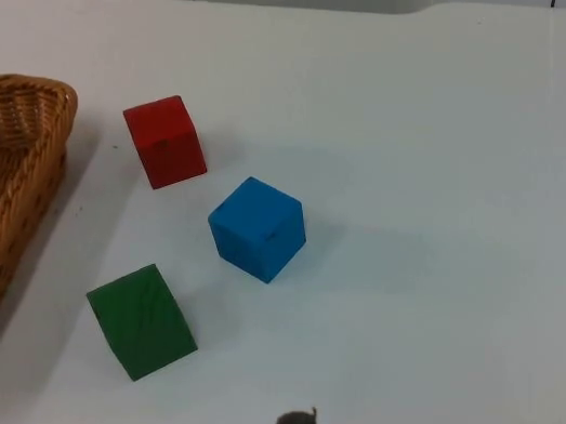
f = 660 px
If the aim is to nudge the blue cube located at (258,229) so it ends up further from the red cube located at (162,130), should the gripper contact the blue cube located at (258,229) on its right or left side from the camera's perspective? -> Left
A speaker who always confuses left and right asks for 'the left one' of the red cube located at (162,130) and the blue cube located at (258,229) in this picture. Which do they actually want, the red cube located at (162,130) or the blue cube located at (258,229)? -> The blue cube
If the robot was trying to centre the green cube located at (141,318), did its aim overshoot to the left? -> No
